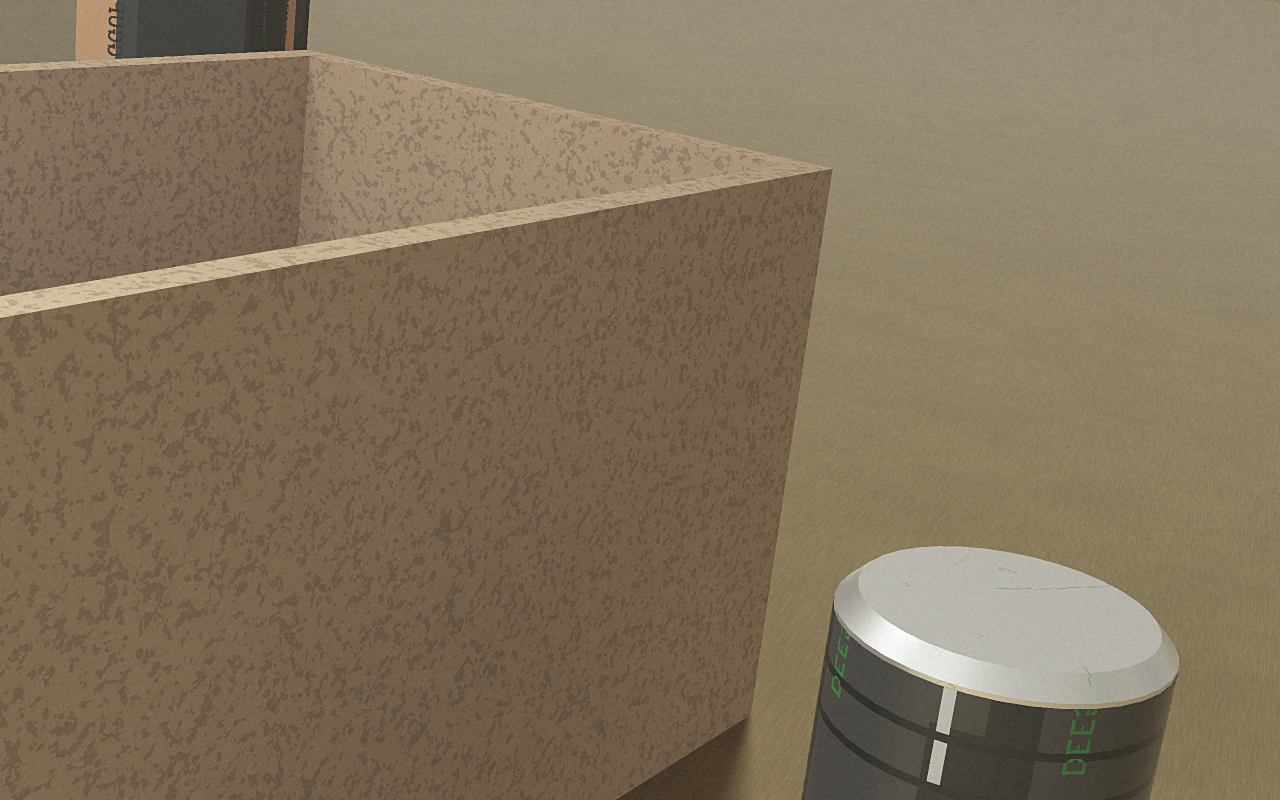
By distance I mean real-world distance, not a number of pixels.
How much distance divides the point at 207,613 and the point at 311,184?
28.9cm

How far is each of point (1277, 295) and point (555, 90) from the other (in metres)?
0.751

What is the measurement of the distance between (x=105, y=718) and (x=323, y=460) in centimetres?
6.6

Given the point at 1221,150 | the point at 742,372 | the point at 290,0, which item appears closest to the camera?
the point at 742,372

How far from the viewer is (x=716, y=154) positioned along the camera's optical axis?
530 mm

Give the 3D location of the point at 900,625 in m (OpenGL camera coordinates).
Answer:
(0.048, -0.041, -0.343)

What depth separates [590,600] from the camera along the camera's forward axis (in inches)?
18.62

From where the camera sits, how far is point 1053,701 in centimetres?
32.8

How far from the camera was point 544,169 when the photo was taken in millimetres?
565

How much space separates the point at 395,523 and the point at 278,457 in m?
0.043

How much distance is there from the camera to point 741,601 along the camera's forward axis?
0.545 m

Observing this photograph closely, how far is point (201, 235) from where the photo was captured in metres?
0.590

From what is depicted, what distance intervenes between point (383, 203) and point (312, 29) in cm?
143.5

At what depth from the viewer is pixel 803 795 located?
1.217ft

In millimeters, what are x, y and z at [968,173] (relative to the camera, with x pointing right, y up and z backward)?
(279, 193, -1586)

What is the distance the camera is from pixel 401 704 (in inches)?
16.38

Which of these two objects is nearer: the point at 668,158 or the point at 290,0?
the point at 668,158

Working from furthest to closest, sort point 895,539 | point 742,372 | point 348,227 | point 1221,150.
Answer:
point 1221,150, point 895,539, point 348,227, point 742,372

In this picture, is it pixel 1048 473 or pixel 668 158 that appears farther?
pixel 1048 473

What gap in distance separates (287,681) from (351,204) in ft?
0.859

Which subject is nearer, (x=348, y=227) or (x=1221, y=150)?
(x=348, y=227)

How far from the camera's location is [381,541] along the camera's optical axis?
1.293 ft

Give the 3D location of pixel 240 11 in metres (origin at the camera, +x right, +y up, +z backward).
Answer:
(-0.146, 0.142, -0.683)
